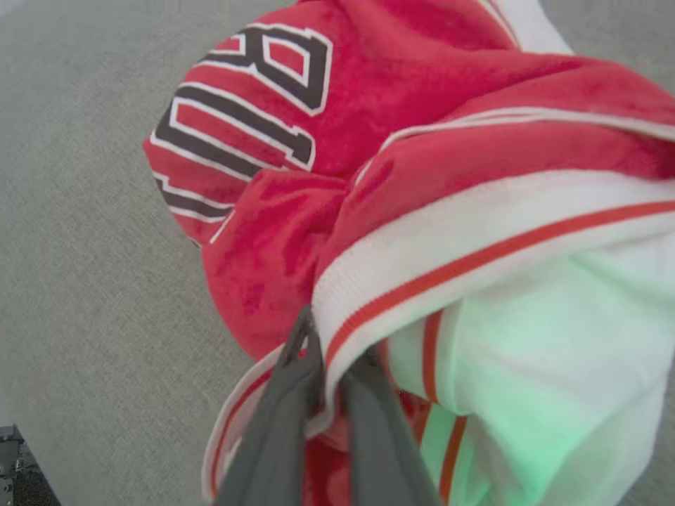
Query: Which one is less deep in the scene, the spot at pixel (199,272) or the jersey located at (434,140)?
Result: the jersey located at (434,140)
